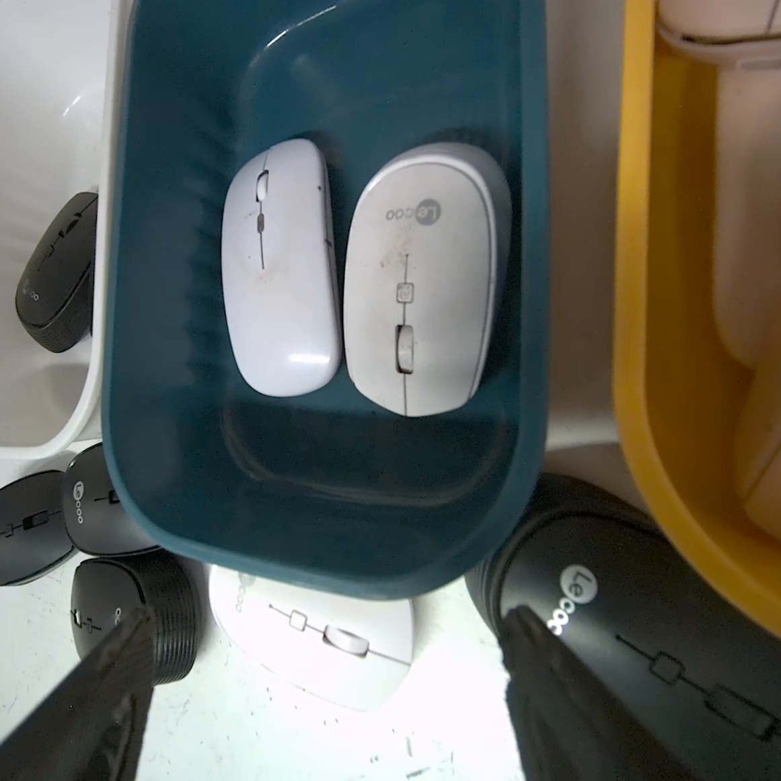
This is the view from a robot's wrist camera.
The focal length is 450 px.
EE-frame vertical error the white mouse located at (277,230): up by 0.052 m
forward reach from fingertips to the black mouse located at (21,543): 0.139 m
left or right from the gripper to the black mouse located at (21,543): left
the stray mouse located at (434,207) offset left or right of the fingertips: right by 0.035 m
left/right shift for the white mouse located at (277,230): left by 0.024 m
fingertip plane to the stray mouse located at (434,207): 0.103 m
